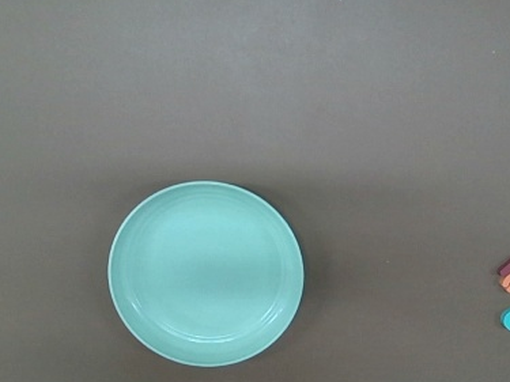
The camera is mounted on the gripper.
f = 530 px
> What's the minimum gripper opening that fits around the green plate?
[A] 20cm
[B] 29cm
[A] 20cm
